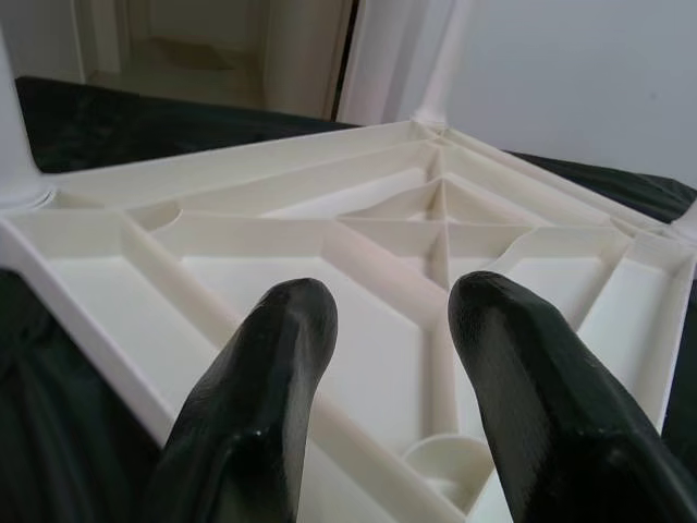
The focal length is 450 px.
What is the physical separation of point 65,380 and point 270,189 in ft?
0.557

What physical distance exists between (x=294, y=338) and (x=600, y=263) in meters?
0.353

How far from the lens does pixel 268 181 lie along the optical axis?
0.312 m

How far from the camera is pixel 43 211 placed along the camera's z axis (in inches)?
8.47

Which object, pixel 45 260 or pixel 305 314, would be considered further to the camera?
pixel 45 260

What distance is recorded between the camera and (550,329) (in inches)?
2.79

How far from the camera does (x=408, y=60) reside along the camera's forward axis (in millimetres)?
673

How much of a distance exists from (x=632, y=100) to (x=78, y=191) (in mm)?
908

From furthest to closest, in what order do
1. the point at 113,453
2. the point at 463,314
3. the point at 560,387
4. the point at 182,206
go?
the point at 182,206
the point at 113,453
the point at 463,314
the point at 560,387

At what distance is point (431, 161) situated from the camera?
46.2 cm

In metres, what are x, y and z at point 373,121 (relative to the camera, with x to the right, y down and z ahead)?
(0.032, -0.252, 0.802)

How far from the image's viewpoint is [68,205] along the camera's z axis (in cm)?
23.1

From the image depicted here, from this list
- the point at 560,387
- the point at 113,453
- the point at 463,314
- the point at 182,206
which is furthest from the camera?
the point at 182,206

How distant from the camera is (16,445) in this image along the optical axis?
184 mm

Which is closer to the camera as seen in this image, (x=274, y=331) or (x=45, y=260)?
(x=274, y=331)

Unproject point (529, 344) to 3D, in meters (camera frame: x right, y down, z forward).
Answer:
(0.027, 0.013, 0.069)

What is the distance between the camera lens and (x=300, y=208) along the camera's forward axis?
0.332 m

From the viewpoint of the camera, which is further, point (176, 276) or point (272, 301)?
point (176, 276)

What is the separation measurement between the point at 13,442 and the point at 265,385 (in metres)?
0.187

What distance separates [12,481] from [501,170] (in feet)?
1.471

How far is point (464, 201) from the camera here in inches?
15.43

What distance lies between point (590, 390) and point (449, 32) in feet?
1.574

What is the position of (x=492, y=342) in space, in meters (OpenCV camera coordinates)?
(0.025, 0.015, 0.080)
